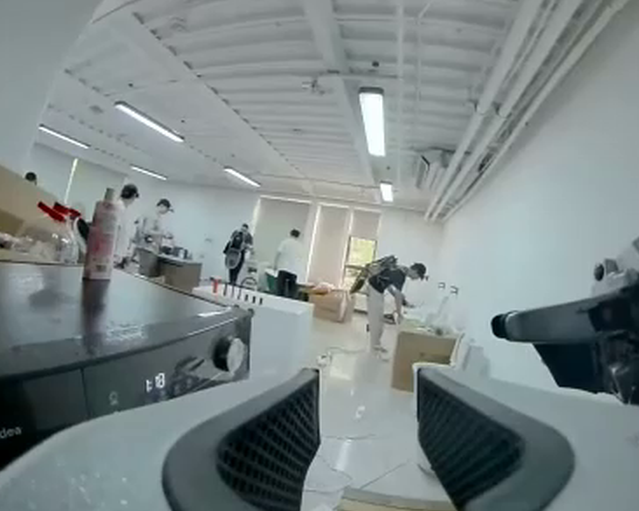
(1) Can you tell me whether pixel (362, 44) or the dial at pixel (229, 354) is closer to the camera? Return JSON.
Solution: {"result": "dial at pixel (229, 354)"}
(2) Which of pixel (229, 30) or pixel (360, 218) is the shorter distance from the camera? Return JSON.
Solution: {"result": "pixel (229, 30)"}
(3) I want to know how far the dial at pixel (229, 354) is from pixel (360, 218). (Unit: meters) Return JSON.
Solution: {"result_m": 4.34}
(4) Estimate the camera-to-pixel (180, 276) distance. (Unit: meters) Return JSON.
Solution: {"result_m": 4.28}
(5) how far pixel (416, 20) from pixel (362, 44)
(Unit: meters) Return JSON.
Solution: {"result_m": 0.51}
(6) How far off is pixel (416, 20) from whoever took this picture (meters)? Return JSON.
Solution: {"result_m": 1.30}
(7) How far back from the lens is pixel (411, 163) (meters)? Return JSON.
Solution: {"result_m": 3.70}
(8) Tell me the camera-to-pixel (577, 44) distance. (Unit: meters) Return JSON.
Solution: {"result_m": 0.77}
